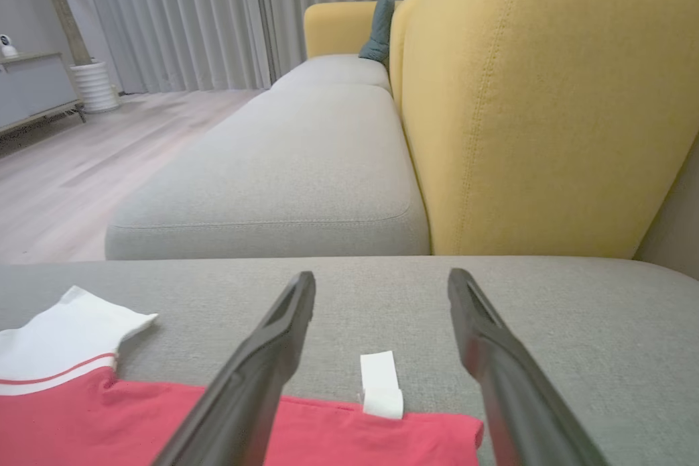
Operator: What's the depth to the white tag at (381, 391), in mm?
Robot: Close to 226 millimeters.
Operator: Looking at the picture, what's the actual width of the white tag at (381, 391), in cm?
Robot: Looks like 2.6 centimeters.
